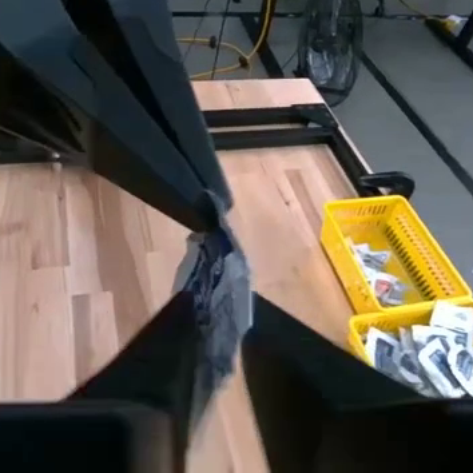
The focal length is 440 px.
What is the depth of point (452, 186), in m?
1.91
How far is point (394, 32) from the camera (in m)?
2.81
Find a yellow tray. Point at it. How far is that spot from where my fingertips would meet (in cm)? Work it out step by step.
Where the fingertips would meet: pixel (218, 307), depth ≈ 10.9 cm
Yellow tray: pixel (378, 221), depth ≈ 56.5 cm
Ahead = object depth − fingertip depth = 56.5 − 10.9 = 45.6 cm
Right of the fingertips ≈ 25.3 cm
Down from the fingertips ≈ -3.5 cm
Distance = √(ahead² + right² + down²) = √(45.6² + 25.3² + (-3.5)²) = 52.3 cm
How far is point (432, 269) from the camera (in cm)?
49.6
